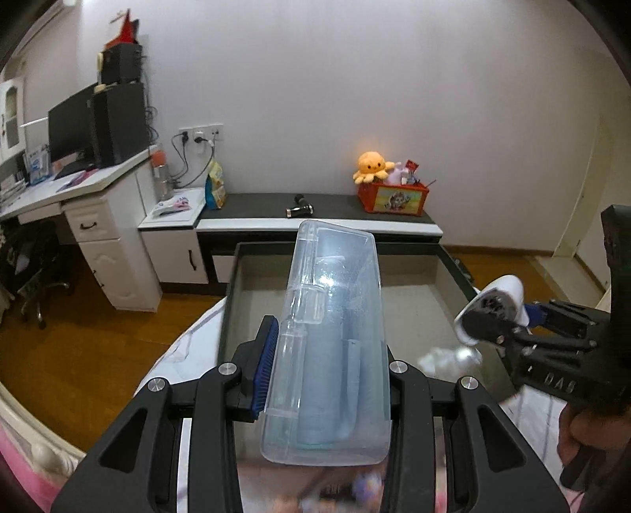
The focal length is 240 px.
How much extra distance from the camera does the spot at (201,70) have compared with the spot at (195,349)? 59.8 cm
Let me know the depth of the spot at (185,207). 100.3 cm
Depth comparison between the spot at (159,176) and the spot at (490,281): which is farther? the spot at (490,281)
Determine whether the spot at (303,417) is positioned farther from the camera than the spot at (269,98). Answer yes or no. no
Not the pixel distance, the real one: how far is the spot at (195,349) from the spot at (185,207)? 95.9 cm
